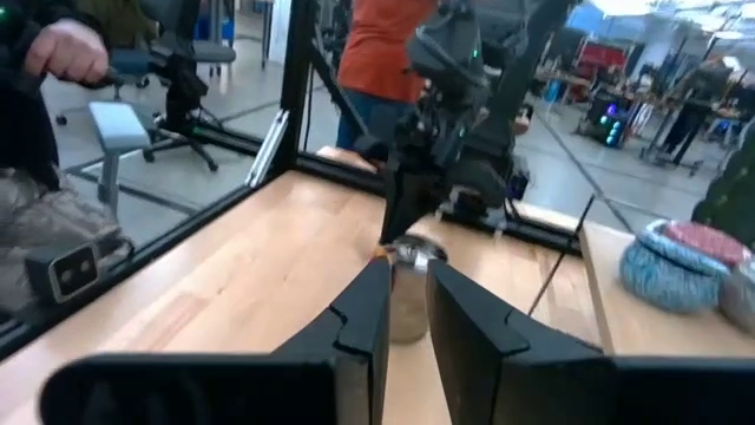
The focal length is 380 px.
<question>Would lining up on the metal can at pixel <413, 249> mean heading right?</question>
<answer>yep</answer>
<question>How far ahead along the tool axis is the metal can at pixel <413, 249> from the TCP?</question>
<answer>about 26.1 cm</answer>
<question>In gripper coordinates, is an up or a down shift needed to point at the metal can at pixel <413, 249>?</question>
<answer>down</answer>
